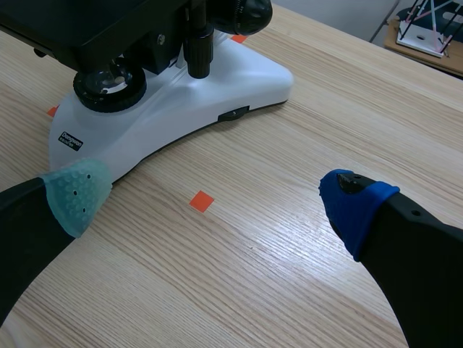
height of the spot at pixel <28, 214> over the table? Around 7.7 inches.
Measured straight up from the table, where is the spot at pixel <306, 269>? Around 0.0 inches.
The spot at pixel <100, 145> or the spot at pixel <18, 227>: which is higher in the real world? The spot at pixel <18, 227>.
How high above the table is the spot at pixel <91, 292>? Around 0.0 inches.
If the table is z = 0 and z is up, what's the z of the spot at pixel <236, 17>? Around 5.6 inches.
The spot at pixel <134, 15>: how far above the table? Around 7.0 inches.
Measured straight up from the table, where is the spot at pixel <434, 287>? Around 8.3 inches.
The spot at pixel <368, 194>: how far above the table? Around 7.9 inches.
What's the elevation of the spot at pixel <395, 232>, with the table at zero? Around 8.0 inches.
